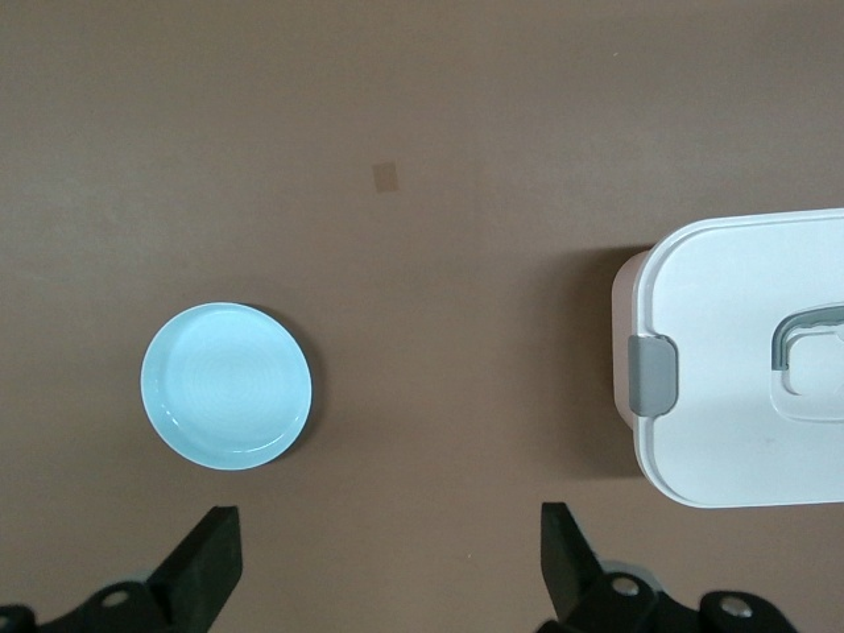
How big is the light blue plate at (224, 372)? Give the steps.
True span ~ 18.7 cm
Opposite edges: (141, 386), (310, 386)
Span in the image = 310 - 141 = 169 px
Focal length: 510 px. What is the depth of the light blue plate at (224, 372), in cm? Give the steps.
Depth = focal length * true span / span in the image = 510 * 18.7 / 169 = 56.4 cm
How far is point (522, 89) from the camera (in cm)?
52.1
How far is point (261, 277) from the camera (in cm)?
55.1
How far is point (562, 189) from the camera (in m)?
0.533
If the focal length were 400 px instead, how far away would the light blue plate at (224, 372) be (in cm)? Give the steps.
Depth = focal length * true span / span in the image = 400 * 18.7 / 169 = 44.3 cm
